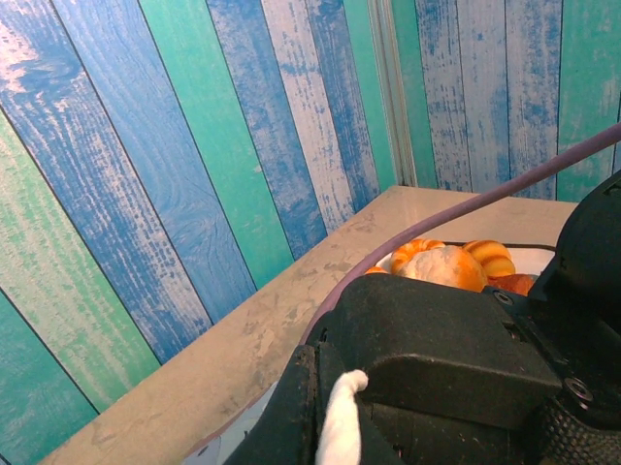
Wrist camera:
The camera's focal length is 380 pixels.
- The surface at (291, 100) further away than the surface at (95, 76)?
- yes
- Looking at this photo, is the surface at (168, 427) or the surface at (269, 145) farther from where the picture was taken?
- the surface at (269, 145)
- The surface at (461, 399) is how far from the camera? A rough figure will do.
- 9 cm
- Distance from camera to the surface at (40, 163): does it exceed 60 cm?
- no
- How far is the surface at (168, 427) to the surface at (40, 163)? A rough figure will do.
- 34 cm
- What's the camera's distance to the surface at (70, 97)? A rough figure will do.
- 43 cm
